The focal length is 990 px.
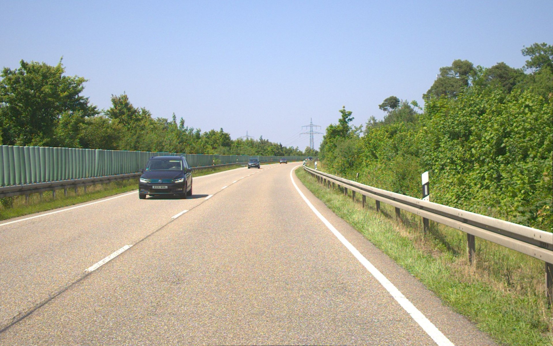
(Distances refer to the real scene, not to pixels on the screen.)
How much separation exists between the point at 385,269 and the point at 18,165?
61.8ft

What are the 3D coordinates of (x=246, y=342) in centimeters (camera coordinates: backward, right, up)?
(-813, -24, -141)

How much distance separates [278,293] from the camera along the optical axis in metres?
11.1

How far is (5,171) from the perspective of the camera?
28.5 metres

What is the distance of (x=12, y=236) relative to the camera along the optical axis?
745 inches

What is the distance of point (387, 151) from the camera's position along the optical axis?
2119 inches

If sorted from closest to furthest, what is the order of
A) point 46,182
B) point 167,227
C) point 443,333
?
point 443,333 < point 167,227 < point 46,182

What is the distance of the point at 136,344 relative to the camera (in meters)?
8.03

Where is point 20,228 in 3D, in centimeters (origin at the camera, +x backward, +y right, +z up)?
(-2149, -553, -127)

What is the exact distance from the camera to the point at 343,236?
62.8ft

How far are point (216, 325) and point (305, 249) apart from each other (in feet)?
24.7

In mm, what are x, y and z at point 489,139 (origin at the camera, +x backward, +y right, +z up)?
(-28687, 6250, 875)

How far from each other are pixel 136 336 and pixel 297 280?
4126 millimetres

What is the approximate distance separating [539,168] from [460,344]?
16363 mm

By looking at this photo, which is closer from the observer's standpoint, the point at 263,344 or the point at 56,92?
the point at 263,344

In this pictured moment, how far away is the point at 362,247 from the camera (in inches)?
665

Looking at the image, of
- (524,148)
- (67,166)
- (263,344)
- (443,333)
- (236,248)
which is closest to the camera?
(263,344)

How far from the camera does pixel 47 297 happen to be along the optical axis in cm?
1065

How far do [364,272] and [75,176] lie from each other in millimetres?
26355

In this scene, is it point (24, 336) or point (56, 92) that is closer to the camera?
point (24, 336)

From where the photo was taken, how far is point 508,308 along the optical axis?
9.55 metres

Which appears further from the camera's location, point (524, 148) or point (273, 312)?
point (524, 148)

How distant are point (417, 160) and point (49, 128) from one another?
19.0 m
